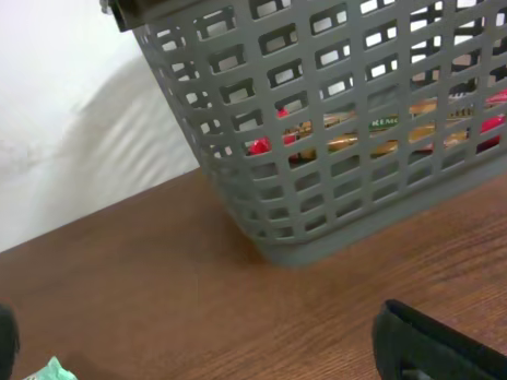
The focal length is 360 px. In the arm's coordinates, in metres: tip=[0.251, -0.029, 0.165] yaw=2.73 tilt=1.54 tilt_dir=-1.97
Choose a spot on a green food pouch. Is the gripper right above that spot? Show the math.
Green food pouch: at (47, 378)
Where the gripper would land: below the picture
Offset right in the picture ≈ -0.198 m
Offset up in the picture ≈ 0.129 m
Picture right, in the arm's axes = (cos(yaw), sin(yaw)) = (cos(2.73), sin(2.73)) = (-0.916, 0.400)
Picture up, in the arm's axes = (-sin(yaw), cos(yaw)) = (-0.400, -0.916)
Move = offset right * picture right + offset up * picture up = -0.198 * (-0.916, 0.400) + 0.129 * (-0.400, -0.916) = (0.130, -0.197) m
Target = tip + move = (0.251, -0.029) + (0.130, -0.197) = (0.381, -0.226) m
Distance to move = sqrt(0.130^2 + (-0.197)^2) = 0.236 m
Lined up (within 0.02 m)? 0.236 >= 0.02, so no
